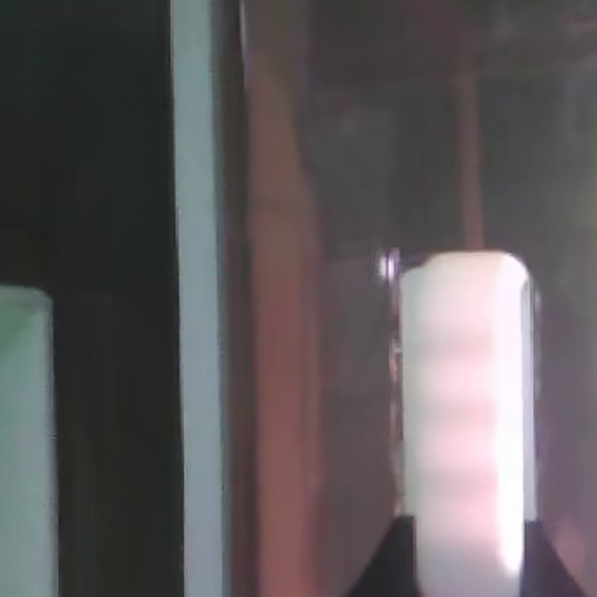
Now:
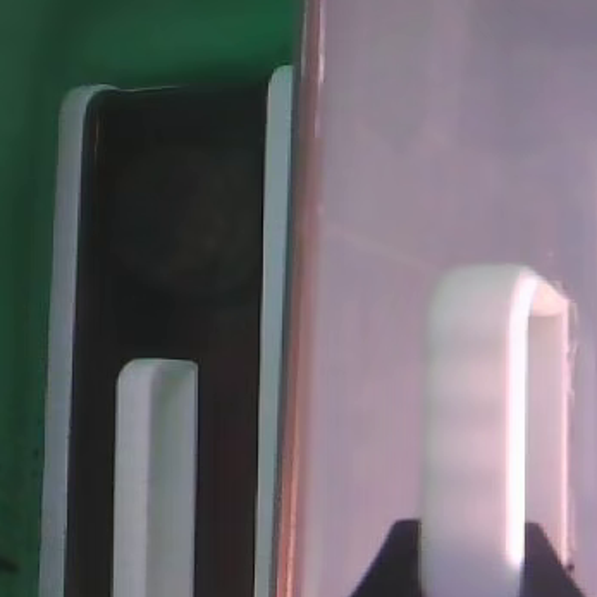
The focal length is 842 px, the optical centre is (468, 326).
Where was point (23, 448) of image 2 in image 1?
out of view
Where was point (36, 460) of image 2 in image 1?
out of view
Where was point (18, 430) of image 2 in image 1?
out of view
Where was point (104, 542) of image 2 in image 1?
out of view
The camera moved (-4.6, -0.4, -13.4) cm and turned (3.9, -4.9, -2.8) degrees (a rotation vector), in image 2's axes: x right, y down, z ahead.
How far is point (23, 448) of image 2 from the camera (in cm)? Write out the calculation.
In image 1: out of view, so can't triangulate
Depth by eye ≈ 29.7 cm
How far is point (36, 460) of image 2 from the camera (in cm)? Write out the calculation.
In image 1: out of view, so can't triangulate
Depth by eye ≈ 29.6 cm
